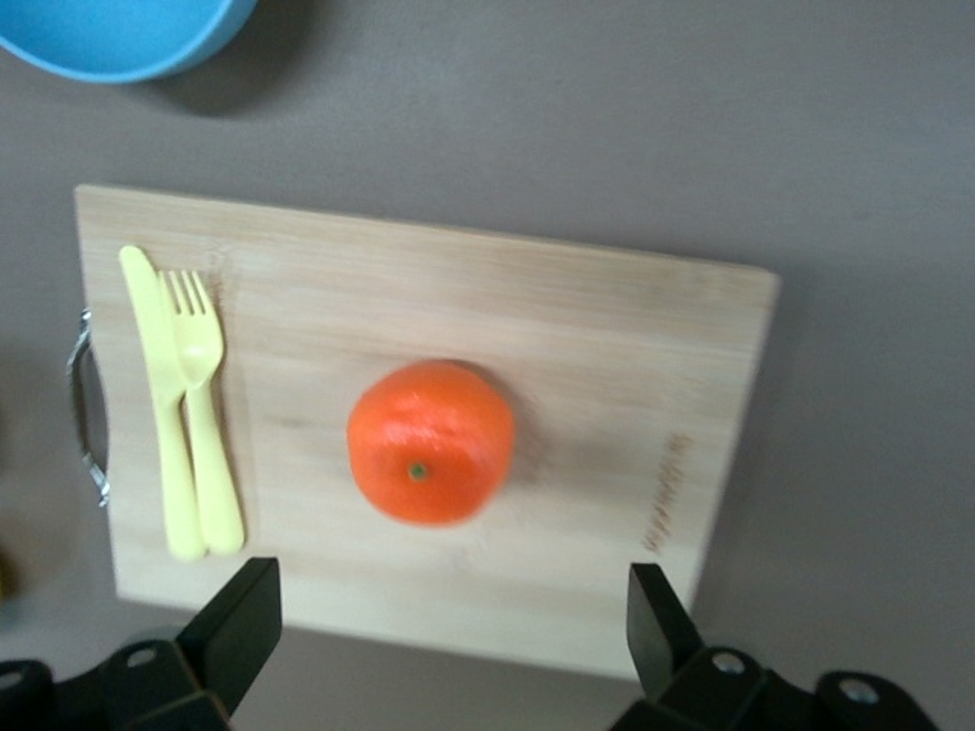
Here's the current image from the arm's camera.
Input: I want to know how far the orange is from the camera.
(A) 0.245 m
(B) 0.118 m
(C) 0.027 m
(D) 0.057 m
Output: (A) 0.245 m
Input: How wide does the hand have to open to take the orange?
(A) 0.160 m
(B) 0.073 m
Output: (B) 0.073 m
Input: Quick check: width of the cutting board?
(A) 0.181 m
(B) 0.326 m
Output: (B) 0.326 m
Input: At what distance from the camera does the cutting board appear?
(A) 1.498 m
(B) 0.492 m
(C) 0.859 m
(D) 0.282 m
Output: (D) 0.282 m
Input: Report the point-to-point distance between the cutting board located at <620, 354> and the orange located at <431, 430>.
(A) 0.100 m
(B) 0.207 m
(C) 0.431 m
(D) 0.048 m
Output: (A) 0.100 m
